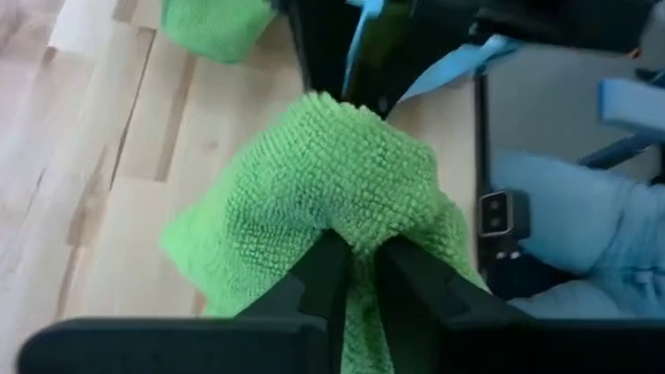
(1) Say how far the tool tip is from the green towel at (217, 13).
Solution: 24.3 cm.
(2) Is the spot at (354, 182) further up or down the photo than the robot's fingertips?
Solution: Up.
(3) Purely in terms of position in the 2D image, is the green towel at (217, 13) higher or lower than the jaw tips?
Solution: Higher.
